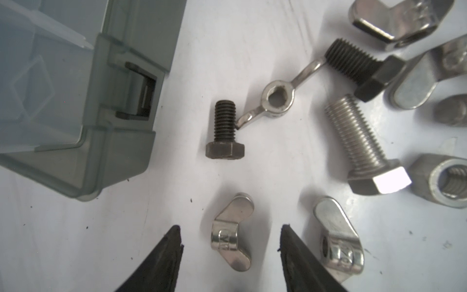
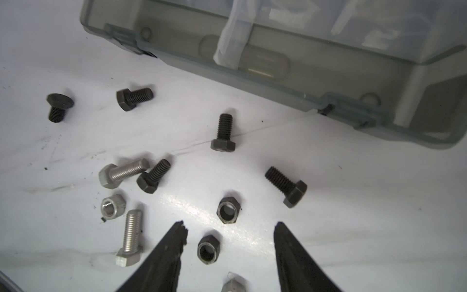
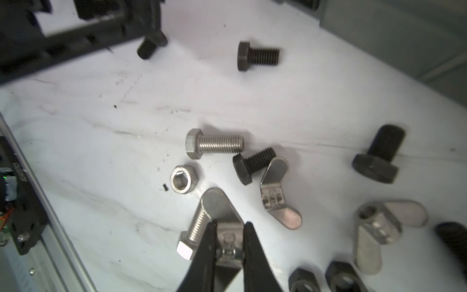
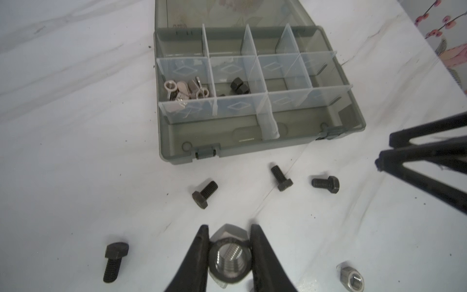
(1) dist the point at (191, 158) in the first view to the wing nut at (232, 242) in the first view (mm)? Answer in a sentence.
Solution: It comes to 59 mm.
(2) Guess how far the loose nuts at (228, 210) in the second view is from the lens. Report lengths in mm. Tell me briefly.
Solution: About 165 mm from the camera.
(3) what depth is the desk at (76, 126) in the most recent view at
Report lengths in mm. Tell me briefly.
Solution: Looks like 239 mm.
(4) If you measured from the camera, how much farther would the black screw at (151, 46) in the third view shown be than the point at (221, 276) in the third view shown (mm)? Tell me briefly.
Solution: By about 118 mm.
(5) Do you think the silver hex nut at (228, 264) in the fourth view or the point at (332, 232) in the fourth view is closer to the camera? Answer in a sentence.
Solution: The silver hex nut at (228, 264) in the fourth view is closer to the camera.
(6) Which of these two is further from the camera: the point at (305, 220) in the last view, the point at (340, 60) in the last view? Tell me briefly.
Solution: Farther: the point at (340, 60) in the last view
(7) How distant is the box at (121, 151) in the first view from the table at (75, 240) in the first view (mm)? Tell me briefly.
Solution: Approximately 117 mm.
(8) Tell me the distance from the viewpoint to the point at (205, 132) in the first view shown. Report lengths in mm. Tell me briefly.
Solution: Depth: 116 mm.
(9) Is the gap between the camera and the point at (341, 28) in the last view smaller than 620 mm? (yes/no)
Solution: Yes
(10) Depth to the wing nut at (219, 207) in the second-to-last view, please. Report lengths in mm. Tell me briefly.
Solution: Looks like 93 mm.
